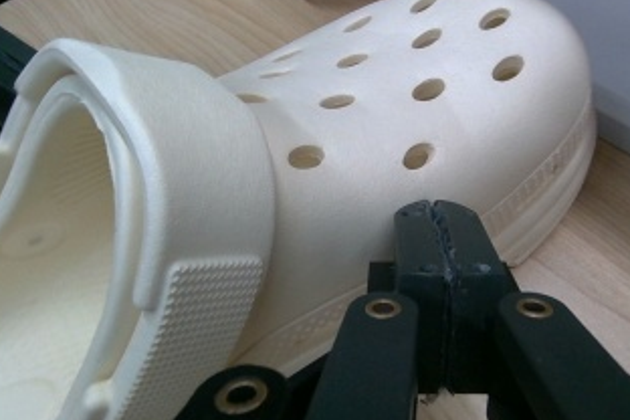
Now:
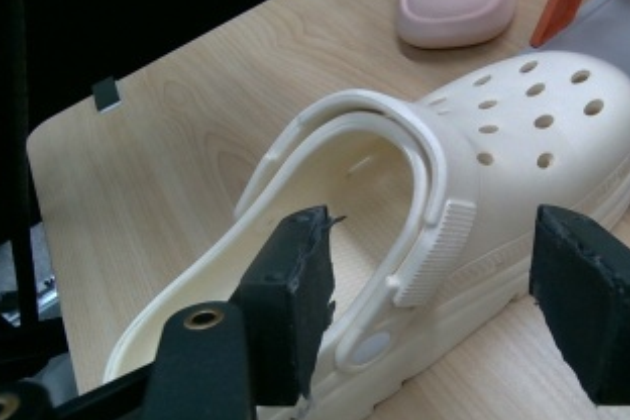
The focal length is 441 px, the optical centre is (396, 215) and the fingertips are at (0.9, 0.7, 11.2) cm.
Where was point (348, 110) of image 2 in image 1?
[62, 73]
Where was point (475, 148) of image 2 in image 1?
[294, 138]
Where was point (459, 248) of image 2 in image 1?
[228, 331]
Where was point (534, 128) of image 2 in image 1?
[411, 100]
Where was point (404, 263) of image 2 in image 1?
[123, 362]
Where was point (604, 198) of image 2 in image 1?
[529, 204]
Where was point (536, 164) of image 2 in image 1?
[401, 163]
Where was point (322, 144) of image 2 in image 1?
[48, 129]
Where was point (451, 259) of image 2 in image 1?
[213, 350]
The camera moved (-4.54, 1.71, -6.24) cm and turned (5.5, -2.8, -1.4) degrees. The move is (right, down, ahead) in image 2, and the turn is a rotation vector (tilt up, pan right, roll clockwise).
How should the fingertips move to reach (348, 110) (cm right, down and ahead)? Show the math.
In image 1: (62, 73)
Lens distortion: small
Corrected for the turn = (62, 73) rotated by (-5.5, 2.8, 1.4) degrees = (105, 115)
Shift in x = 105 - 348 = -243 px
Pixels from centre = 105 - 396 = -291 px
Depth = (focal length * move right - pixels from centre * move ahead) / shift = (441 * (-4.54) - (-291) * (-6.24)) / (-243) = (-2002.14 - 1815.84) / (-243) = -3817.98 / (-243) = 15.7 cm
Right of the camera = (x - centre x) * depth / focal length = (348 - 396) * 15.7 / 441 = -1.7 cm
Down from the camera = (y - centre y) * depth / focal length = (110 - 215) * 15.7 / 441 = -3.7 cm
From the fingertips = (right, down, depth) - fingertips = (-1.7, -3.7, 15.7) - (0.9, 0.7, 11.2) = (-2.6, -4.4, 4.5) cm
Would closing now pinch that exact spot? no
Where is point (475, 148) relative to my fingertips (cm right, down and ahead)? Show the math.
In image 1: (294, 138)
Lens distortion: small
Corrected for the turn = (294, 138) rotated by (-5.5, 2.8, 1.4) degrees = (319, 179)
Shift in x = 319 - 475 = -156 px
Pixels from centre = 319 - 396 = -77 px
Depth = (focal length * move right - pixels from centre * move ahead) / shift = (441 * (-4.54) - (-77) * (-6.24)) / (-156) = (-2002.14 - 480.48) / (-156) = -2482.62 / (-156) = 15.9 cm
Right of the camera = (x - centre x) * depth / focal length = (475 - 396) * 15.9 / 441 = 2.8 cm
Down from the camera = (y - centre y) * depth / focal length = (148 - 215) * 15.9 / 441 = -2.4 cm
From the fingertips = (right, down, depth) - fingertips = (2.8, -2.4, 15.9) - (0.9, 0.7, 11.2) = (1.9, -3.1, 4.7) cm
Would closing now pinch that exact spot? no
